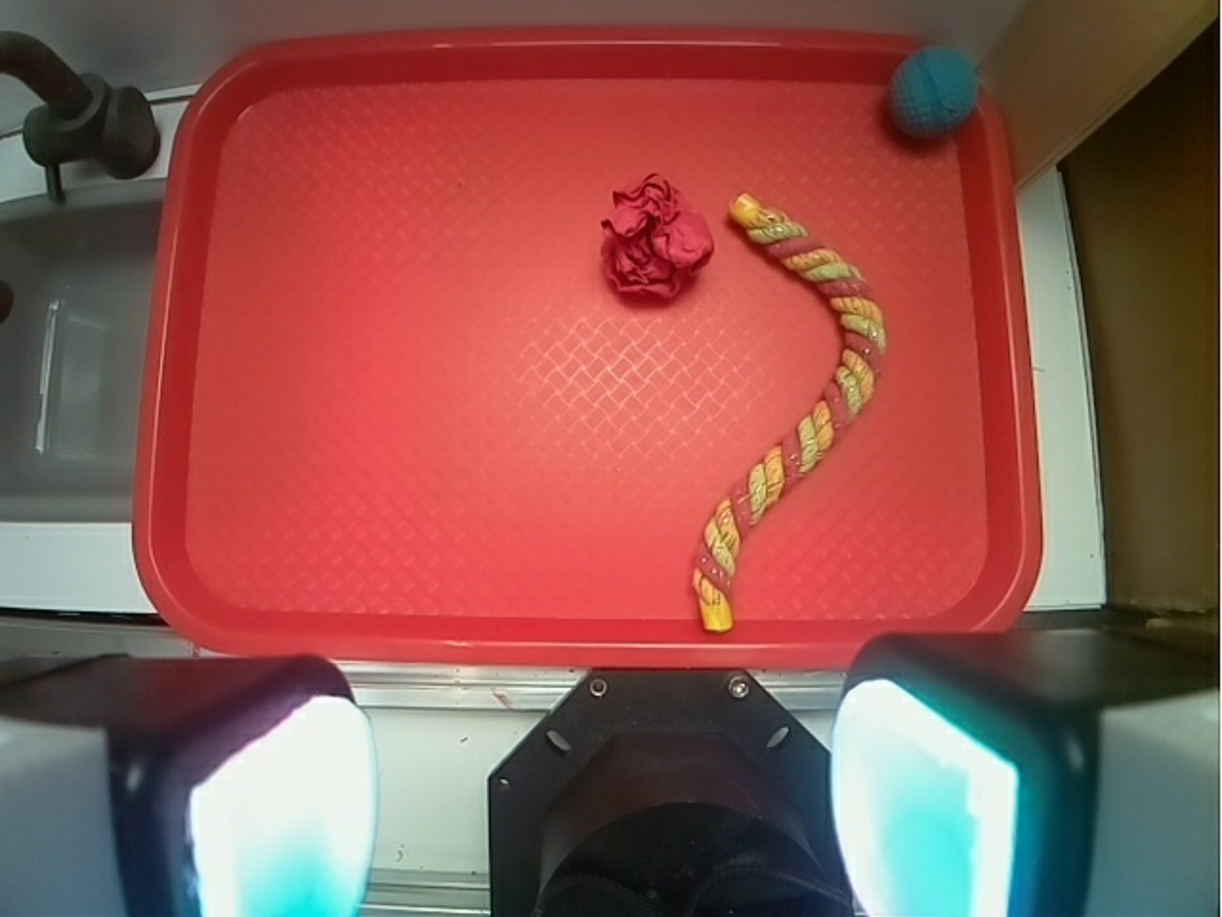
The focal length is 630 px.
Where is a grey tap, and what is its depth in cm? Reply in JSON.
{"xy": [75, 117], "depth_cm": 27.1}
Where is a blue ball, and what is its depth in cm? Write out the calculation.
Pixel: (934, 92)
Edges: (934, 46), (934, 136)
Apparent span = 136 - 46 = 90 px
True span ≈ 4.1 cm
Depth = focal length · true span / apparent span = 630 · 4.1 / 90 = 28.7 cm
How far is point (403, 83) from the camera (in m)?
0.303
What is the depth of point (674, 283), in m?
0.275
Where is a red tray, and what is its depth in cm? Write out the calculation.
Pixel: (382, 476)
Edges: (147, 350), (1026, 350)
Apparent span = 1026 - 147 = 879 px
True span ≈ 39.9 cm
Depth = focal length · true span / apparent span = 630 · 39.9 / 879 = 28.6 cm
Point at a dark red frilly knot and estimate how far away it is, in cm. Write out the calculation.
Pixel: (655, 239)
Edges: (608, 279), (686, 206)
Apparent span = √((686 - 608)² + (279 - 206)²) = 107 px
True span ≈ 4.5 cm
Depth = focal length · true span / apparent span = 630 · 4.5 / 107 = 26.5 cm
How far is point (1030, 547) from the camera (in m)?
0.260
